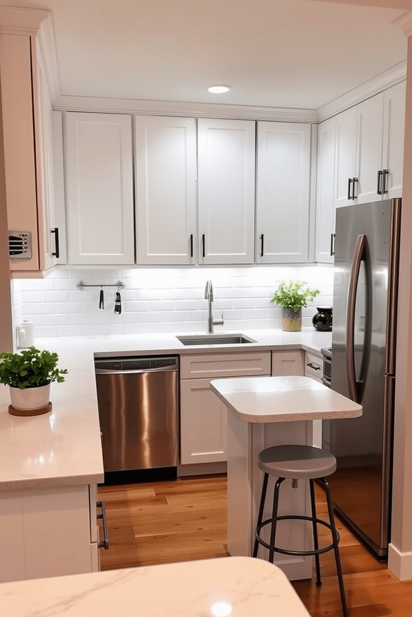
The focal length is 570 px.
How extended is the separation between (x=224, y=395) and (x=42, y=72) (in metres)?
1.76

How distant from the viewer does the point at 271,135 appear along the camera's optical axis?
410 cm

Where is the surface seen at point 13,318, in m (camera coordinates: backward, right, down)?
(-3.36, -1.12, 0.06)

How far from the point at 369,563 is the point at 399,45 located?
101 inches

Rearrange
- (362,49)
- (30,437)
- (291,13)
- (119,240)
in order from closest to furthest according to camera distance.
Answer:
(30,437)
(291,13)
(362,49)
(119,240)

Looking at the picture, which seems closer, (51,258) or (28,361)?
(28,361)

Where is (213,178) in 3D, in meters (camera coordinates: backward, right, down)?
(-4.05, 0.05, -0.91)

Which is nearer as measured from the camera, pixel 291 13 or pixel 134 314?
pixel 291 13

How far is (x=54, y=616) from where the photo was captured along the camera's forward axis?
88 centimetres

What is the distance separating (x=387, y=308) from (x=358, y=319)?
0.29 meters

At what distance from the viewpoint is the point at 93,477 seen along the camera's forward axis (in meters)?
1.61

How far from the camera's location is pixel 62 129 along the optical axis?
377 cm

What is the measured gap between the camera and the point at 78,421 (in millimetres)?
2146

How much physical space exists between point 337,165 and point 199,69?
3.93 ft

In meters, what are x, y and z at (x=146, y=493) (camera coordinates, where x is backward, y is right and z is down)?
(-3.68, -0.38, 1.19)

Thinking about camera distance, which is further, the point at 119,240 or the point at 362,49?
the point at 119,240

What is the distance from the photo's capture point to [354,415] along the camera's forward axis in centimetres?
220

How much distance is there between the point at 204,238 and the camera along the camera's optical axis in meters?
4.05

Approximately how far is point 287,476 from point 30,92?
1900 mm

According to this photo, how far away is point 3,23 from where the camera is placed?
7.80ft

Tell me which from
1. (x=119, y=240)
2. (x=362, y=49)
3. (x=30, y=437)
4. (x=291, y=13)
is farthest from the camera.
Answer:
(x=119, y=240)

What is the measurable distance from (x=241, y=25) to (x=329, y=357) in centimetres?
189

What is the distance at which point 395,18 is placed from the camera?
98.4 inches
